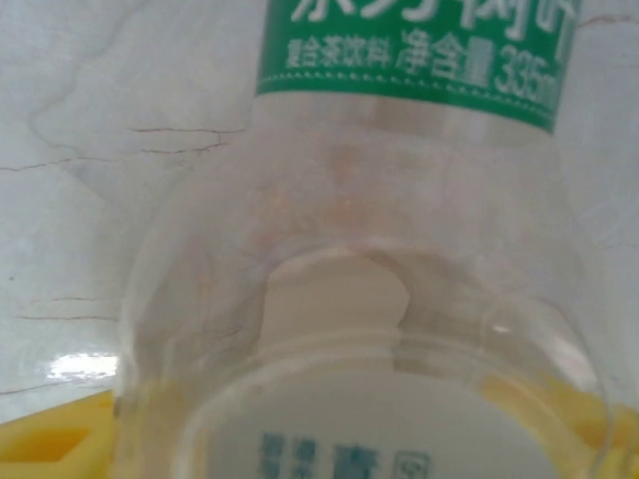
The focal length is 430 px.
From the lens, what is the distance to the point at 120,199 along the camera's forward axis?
0.090 m

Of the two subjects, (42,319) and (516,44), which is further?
(42,319)

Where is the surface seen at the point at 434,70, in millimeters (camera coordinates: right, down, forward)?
(19, -28, 72)

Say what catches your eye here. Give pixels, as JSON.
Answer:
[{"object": "clear green-labelled plastic bottle", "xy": [414, 301]}]

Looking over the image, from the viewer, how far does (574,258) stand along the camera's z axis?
0.095 m

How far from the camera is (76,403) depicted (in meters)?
0.078

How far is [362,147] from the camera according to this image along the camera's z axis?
0.288 ft

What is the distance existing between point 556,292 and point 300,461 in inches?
2.80

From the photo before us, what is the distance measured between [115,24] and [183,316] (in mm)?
61

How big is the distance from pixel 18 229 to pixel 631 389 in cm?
14.3

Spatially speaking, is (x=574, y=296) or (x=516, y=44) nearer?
(x=516, y=44)

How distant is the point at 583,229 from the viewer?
9.4cm

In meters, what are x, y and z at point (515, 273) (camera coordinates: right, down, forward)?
(0.043, 0.007, 0.094)

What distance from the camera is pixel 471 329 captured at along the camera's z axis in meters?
0.095

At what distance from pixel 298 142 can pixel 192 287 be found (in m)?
0.038

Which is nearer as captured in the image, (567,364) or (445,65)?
(445,65)

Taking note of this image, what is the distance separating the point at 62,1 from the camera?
0.083 metres

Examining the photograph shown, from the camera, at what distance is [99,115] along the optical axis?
0.286 ft
